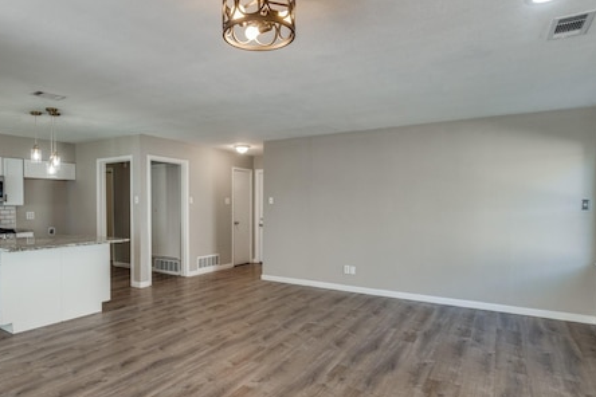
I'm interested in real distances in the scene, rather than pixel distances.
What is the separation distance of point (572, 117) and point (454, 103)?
1.46 meters

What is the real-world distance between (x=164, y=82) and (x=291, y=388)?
2.80m

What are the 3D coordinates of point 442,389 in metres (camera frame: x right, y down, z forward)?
(1.04, 1.42, 2.97)

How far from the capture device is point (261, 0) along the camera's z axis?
188cm

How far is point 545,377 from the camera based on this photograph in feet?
10.8

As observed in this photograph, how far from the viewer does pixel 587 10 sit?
251 centimetres

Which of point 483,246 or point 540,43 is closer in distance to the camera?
point 540,43

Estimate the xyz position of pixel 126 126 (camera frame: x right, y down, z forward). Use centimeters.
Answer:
(-246, -102, 533)

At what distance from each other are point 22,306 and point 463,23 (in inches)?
180

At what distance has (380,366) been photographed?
10.9ft

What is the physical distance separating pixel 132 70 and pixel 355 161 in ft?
12.3

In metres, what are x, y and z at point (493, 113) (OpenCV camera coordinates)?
(2.31, -1.01, 5.12)

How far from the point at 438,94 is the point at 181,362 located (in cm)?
355

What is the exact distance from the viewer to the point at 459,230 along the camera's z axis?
5.47 m

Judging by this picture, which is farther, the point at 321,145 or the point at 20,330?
the point at 321,145

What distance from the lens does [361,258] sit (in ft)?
19.8

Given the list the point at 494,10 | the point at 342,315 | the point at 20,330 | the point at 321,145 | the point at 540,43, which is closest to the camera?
the point at 494,10

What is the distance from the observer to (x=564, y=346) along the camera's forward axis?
4041 millimetres

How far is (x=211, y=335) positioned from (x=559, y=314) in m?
4.08

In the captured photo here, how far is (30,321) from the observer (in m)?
3.74

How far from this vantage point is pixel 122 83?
346 cm

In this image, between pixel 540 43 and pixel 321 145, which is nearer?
pixel 540 43

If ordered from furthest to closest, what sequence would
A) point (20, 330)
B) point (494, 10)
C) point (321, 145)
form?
point (321, 145) > point (20, 330) > point (494, 10)
